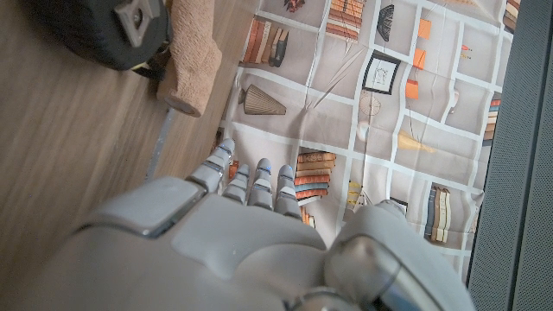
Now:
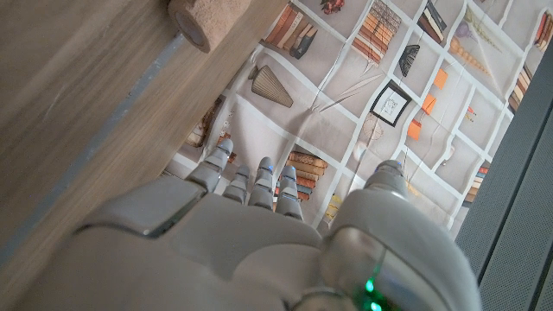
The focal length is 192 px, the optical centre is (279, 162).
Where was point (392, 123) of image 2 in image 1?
[388, 91]
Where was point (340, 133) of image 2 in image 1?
[339, 121]
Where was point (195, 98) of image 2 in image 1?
[198, 144]
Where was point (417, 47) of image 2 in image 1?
[391, 6]
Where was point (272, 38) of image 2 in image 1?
[249, 56]
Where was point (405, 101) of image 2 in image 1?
[395, 65]
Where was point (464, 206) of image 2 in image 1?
[485, 145]
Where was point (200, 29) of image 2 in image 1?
[188, 104]
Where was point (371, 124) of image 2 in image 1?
[367, 101]
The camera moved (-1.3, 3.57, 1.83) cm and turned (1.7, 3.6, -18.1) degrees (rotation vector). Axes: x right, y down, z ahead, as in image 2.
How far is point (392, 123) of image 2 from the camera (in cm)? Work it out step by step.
Same point in image 1: (388, 91)
Lens distortion: small, but non-square pixels can throw off triangulation
Depth ≈ 59.8 cm
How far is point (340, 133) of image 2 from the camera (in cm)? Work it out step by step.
Same point in image 1: (339, 121)
Lens distortion: small
With the camera's turn undone = (339, 121) rotated by (-1.7, -3.6, 18.1) degrees = (335, 146)
Parallax in y = 146 - 133 = 13 px
Pixels from centre = 146 - 162 = -16 px
Depth = (focal length × move down - pixels from centre × move ahead) / parallax = (192 × 3.57 - (-16) × 1.83) / 13 = (685.44 - (-29.28)) / 13 = 714.72 / 13 = 55.0 cm
